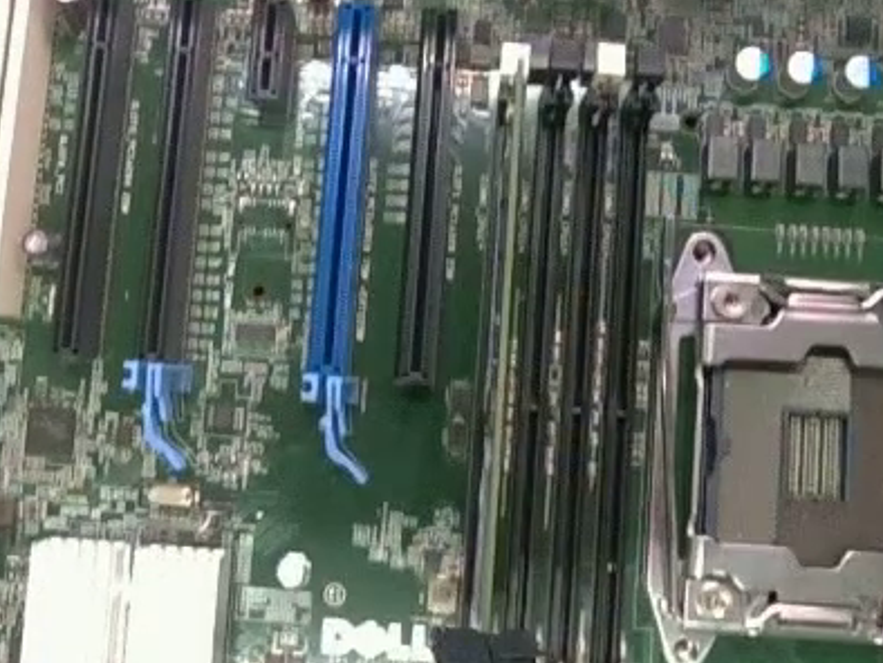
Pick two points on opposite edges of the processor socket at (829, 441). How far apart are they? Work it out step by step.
Physical size ≈ 8.3 cm
Opposite edges: (817, 639), (840, 283)
Apparent size = √((840 − 817)² + (639 − 283)²) = 357 px
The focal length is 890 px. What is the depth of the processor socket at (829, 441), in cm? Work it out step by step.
Depth = focal length × physical size ÷ apparent size = 890 × 8.3 ÷ 357 = 20.7 cm
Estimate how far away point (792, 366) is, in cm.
20.5
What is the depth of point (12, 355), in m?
0.21
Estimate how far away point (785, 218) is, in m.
0.21
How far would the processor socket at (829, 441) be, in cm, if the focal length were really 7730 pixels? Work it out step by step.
Depth = focal length × physical size ÷ apparent size = 7730 × 8.3 ÷ 357 = 179.7 cm
